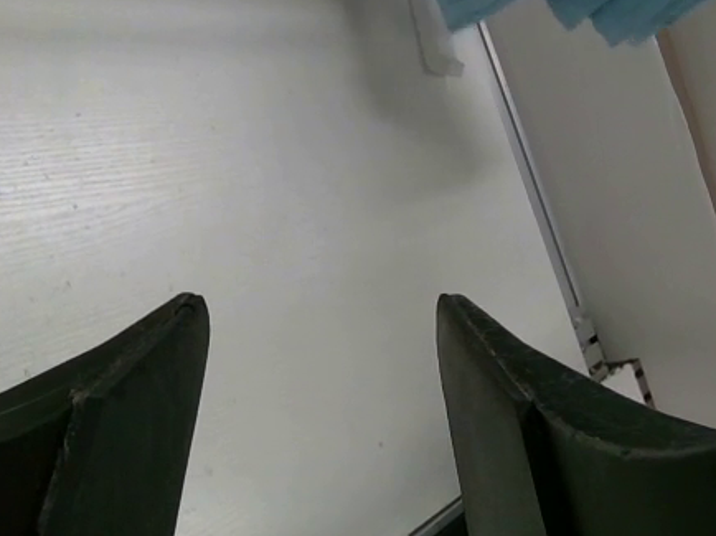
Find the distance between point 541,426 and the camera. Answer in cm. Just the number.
7.6
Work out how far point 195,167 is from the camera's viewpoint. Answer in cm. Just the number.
46.8
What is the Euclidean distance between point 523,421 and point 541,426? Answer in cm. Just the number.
0.3
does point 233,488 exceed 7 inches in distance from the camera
yes
